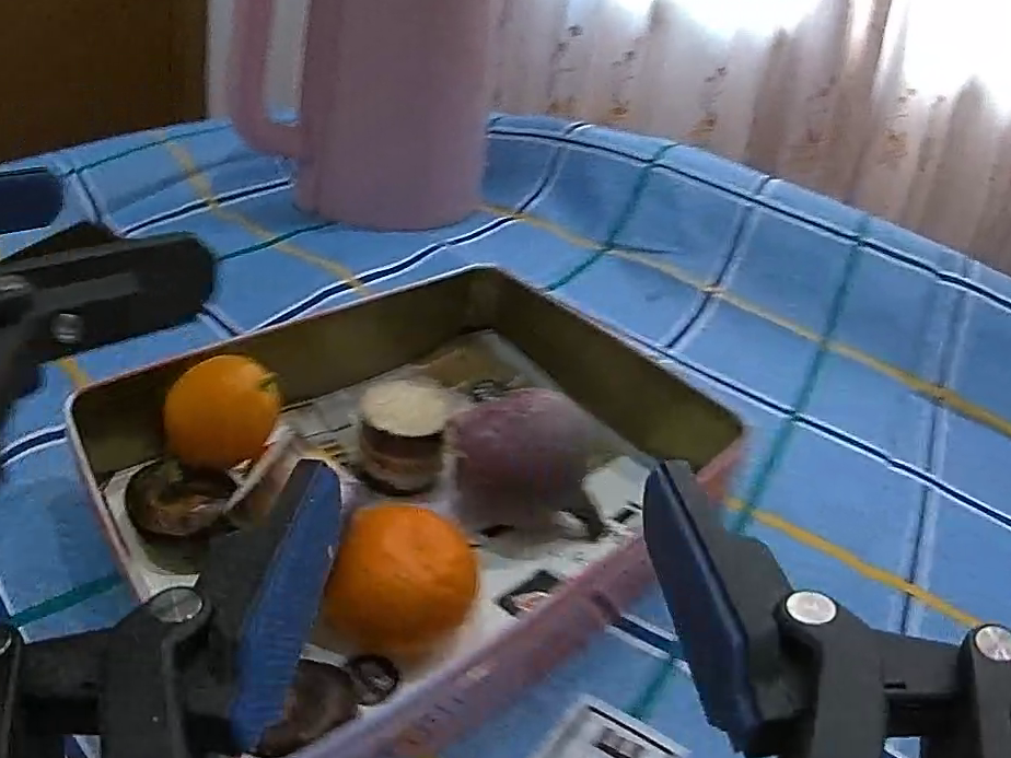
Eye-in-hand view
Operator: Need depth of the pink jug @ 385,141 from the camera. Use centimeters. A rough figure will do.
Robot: 42 centimeters
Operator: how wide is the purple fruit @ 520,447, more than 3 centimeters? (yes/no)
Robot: yes
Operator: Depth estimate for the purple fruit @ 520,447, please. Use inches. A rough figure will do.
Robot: 8 inches
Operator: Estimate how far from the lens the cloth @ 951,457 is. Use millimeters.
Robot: 278 millimeters
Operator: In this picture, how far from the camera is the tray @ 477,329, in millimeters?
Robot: 324 millimeters
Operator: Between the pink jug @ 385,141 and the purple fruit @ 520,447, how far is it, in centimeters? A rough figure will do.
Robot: 27 centimeters
